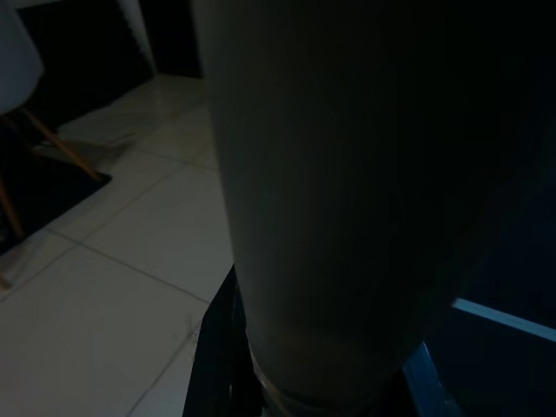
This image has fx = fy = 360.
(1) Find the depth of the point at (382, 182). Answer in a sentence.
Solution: Relative to the camera, the point at (382, 182) sits at a depth of 37 mm.
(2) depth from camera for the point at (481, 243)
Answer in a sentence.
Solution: Measured from the camera, the point at (481, 243) is 44 mm away.
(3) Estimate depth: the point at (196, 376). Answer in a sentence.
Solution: The distance between the lens and the point at (196, 376) is 62 mm.
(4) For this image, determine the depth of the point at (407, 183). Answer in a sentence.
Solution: The point at (407, 183) appears at a camera distance of 37 mm.
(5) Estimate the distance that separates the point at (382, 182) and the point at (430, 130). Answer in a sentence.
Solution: From the point at (382, 182) to the point at (430, 130) it is 7 mm.
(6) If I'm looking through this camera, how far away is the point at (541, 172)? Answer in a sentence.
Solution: Relative to the camera, the point at (541, 172) sits at a depth of 37 mm.
